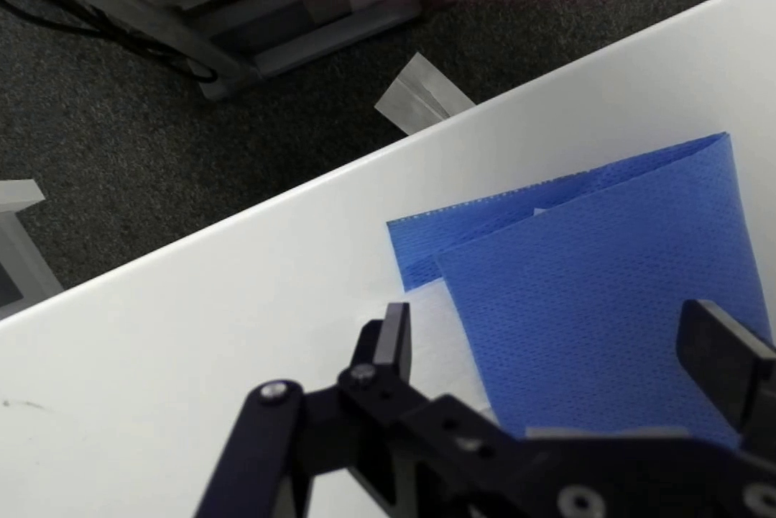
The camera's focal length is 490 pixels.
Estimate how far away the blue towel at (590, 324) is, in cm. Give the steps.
Real span: about 15.1 cm
Edges: (474, 356), (759, 280)
Span in pixels = sqrt((759 - 474)^2 + (356 - 280)^2) = 295 px
Depth = focal length * real span / span in pixels = 490 * 15.1 / 295 = 25.1 cm
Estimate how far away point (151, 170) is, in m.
1.10
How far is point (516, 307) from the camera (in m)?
0.25
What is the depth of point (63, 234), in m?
1.10
